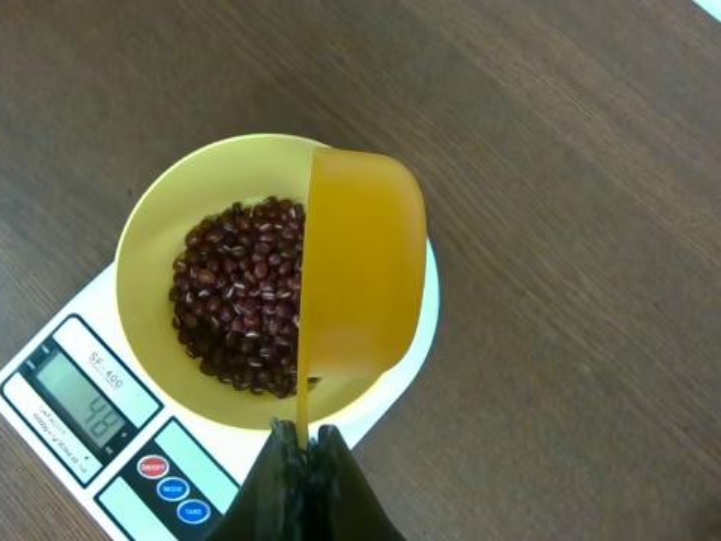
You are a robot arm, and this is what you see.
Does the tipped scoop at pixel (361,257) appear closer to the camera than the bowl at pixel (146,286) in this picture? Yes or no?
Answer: yes
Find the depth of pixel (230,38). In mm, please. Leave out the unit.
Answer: 306
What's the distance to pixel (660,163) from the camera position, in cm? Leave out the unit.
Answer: 32.4
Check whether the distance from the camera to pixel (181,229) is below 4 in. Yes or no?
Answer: no
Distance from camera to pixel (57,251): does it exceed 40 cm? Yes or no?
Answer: no
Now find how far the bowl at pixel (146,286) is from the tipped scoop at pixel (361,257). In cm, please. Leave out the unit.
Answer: 12.6
